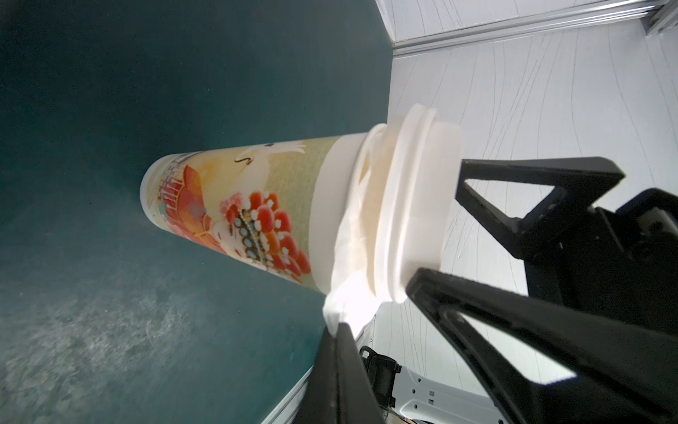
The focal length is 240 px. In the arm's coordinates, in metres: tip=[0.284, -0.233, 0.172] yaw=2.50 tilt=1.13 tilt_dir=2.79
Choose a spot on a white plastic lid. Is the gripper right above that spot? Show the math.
White plastic lid: pixel (422, 205)
Going straight down, the gripper lands at: (127, 264)
Gap right in the picture ≈ 0.010 m
Gap up in the picture ≈ 0.054 m
Picture right, in the arm's axes = (cos(yaw), sin(yaw)) = (cos(2.50), sin(2.50)) = (-0.801, 0.598)
Picture up, in the arm's axes = (-sin(yaw), cos(yaw)) = (-0.598, -0.801)
Move = gap right × picture right + gap up × picture up = 0.010 × (-0.801, 0.598) + 0.054 × (-0.598, -0.801) = (-0.040, -0.037) m
Target = tip + move = (0.284, -0.233) + (-0.040, -0.037) = (0.244, -0.270) m
Length of the move = √((-0.040)² + (-0.037)²) = 0.054 m
Lined up (within 0.02 m)? 0.054 ≥ 0.02, so no
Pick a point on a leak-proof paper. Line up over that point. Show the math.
Leak-proof paper: pixel (357, 234)
Going straight down, the gripper lands at: (127, 264)
Gap right in the picture ≈ -0.001 m
Gap up in the picture ≈ 0.044 m
Picture right, in the arm's axes = (cos(yaw), sin(yaw)) = (cos(2.50), sin(2.50)) = (-0.801, 0.598)
Picture up, in the arm's axes = (-sin(yaw), cos(yaw)) = (-0.598, -0.801)
Move = gap right × picture right + gap up × picture up = -0.001 × (-0.801, 0.598) + 0.044 × (-0.598, -0.801) = (-0.026, -0.036) m
Target = tip + move = (0.284, -0.233) + (-0.026, -0.036) = (0.258, -0.269) m
Length of the move = √((-0.026)² + (-0.036)²) = 0.044 m
Already lined up (within 0.02 m)? 0.044 ≥ 0.02, so no
